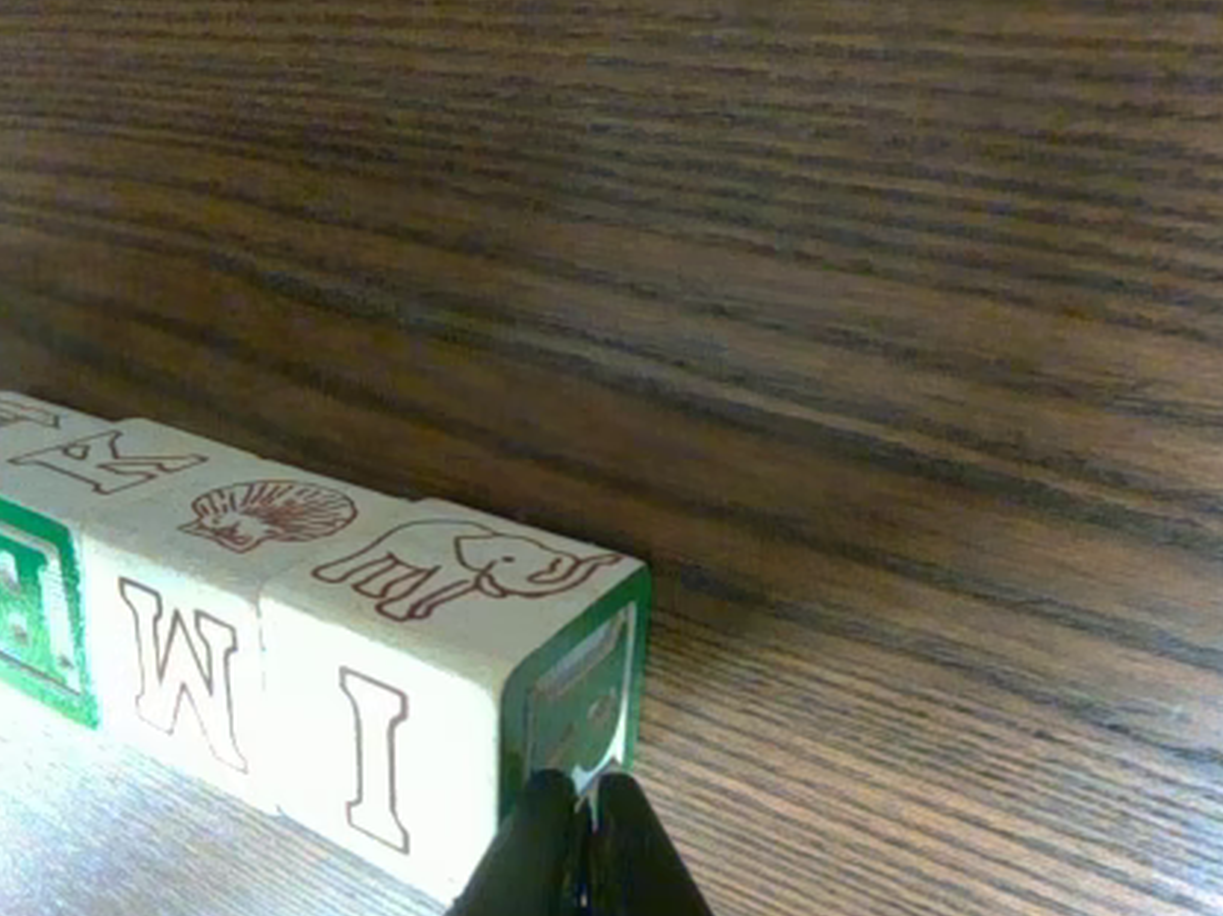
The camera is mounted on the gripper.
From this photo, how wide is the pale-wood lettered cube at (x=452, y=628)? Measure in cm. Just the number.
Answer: 4.2
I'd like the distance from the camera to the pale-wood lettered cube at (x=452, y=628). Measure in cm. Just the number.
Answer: 9.3
